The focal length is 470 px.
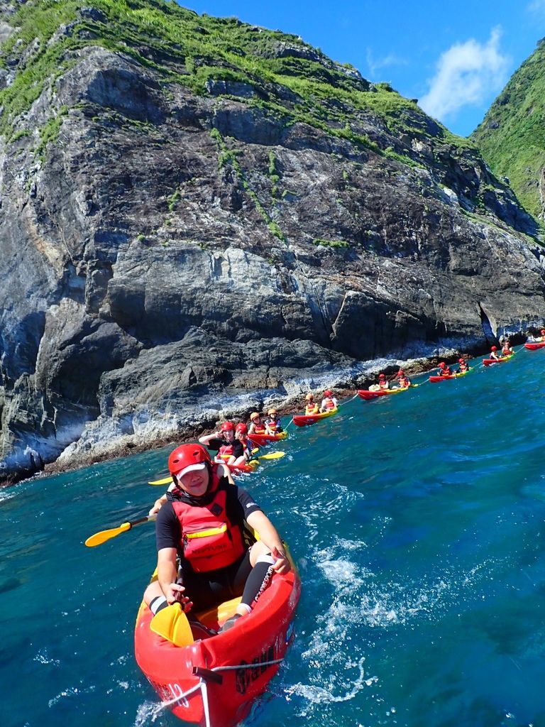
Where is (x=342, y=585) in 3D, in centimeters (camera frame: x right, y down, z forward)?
(77, 245, 523)

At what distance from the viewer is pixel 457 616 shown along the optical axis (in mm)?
4219

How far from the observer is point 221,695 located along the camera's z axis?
3225 millimetres

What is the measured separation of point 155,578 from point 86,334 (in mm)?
19783

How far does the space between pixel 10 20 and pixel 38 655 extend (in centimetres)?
4387

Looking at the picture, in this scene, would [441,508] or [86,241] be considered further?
[86,241]

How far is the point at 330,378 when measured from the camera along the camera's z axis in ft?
77.7

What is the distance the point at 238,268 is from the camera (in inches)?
946

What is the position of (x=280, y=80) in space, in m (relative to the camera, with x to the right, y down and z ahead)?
(0.62, -21.53, 36.03)

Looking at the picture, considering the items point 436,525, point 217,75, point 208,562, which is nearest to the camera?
point 208,562

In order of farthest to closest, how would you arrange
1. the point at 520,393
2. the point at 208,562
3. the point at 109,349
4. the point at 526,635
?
1. the point at 109,349
2. the point at 520,393
3. the point at 208,562
4. the point at 526,635

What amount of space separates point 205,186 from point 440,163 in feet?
73.2

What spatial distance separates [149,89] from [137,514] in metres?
27.8

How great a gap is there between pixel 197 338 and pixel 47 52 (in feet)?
72.3

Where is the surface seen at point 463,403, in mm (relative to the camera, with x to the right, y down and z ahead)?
(5709, 1201, 14180)

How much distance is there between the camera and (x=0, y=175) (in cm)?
2711

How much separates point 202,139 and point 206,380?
53.1 feet

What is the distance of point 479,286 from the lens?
30.6 m

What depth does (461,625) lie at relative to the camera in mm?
4086

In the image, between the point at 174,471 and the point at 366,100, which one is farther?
the point at 366,100

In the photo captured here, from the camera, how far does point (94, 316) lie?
2314cm

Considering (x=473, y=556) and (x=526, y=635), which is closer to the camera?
(x=526, y=635)

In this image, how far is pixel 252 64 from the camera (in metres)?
36.2
